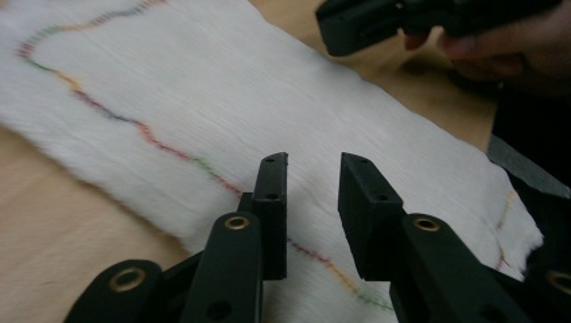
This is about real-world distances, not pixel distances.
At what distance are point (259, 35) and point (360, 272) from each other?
15.1 centimetres

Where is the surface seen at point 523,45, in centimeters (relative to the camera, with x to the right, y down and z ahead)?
(12.0, -5.9, 14.7)

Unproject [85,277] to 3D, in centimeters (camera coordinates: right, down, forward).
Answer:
(-6.3, 3.7, 9.1)

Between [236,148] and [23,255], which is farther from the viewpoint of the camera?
[236,148]

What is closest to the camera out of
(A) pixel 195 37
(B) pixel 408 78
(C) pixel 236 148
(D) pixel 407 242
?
(D) pixel 407 242

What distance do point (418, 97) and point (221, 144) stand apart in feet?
0.44

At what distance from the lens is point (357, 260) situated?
8.1 centimetres

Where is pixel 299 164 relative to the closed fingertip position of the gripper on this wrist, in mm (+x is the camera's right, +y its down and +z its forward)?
(-3, -6, 20)

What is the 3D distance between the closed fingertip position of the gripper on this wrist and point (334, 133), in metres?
0.05

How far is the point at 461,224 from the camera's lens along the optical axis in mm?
140

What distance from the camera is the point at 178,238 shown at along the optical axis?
103mm

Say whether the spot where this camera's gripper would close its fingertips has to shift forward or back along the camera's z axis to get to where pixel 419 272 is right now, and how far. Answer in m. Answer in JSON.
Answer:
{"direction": "back", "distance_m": 0.055}

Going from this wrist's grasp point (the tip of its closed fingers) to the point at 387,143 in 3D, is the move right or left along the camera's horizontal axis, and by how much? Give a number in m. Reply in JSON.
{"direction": "right", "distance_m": 0.045}

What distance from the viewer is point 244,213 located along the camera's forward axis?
0.07 meters

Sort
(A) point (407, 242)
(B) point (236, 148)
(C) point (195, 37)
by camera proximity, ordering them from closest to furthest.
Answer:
1. (A) point (407, 242)
2. (B) point (236, 148)
3. (C) point (195, 37)

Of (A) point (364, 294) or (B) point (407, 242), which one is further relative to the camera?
(A) point (364, 294)

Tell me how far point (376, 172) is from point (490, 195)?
0.11 m

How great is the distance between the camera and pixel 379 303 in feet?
0.35

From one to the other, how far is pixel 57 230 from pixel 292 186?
0.09 metres

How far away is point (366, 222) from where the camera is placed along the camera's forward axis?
74 millimetres

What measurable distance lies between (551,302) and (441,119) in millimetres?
149

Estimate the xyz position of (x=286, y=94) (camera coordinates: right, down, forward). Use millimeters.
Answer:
(0, -37, 159)

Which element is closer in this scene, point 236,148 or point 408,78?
point 236,148

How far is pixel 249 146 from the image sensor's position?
0.439 ft

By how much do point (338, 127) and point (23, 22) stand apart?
0.525 feet

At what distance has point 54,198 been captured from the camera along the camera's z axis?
0.10 m

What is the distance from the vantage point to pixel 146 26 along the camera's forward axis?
157mm
